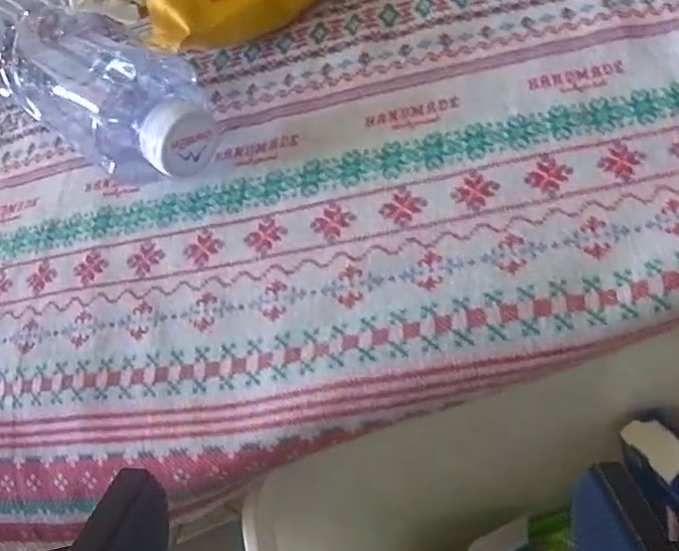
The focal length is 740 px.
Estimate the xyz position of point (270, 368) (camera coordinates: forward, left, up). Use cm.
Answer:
(27.5, 2.6, -3.4)

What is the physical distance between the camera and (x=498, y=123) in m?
0.298

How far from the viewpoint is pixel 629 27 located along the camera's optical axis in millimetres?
301

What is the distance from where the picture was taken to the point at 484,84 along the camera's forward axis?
0.312 m

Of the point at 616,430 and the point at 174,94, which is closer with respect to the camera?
the point at 174,94

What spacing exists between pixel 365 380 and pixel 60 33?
0.768 ft

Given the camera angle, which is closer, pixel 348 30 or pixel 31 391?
pixel 31 391

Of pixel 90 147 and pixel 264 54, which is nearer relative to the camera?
pixel 90 147

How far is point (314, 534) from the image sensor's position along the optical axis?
0.328m

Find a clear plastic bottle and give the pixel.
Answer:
[77, 92]

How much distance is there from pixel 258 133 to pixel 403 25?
0.289ft

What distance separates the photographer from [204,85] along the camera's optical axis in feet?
1.220

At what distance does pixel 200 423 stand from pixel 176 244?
0.086 m

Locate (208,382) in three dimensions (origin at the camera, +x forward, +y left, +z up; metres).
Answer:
(0.282, 0.050, -0.041)

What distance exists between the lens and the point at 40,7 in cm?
37.0

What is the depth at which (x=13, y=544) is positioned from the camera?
1.012 ft

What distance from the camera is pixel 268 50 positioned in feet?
1.216

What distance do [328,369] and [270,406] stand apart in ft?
0.083
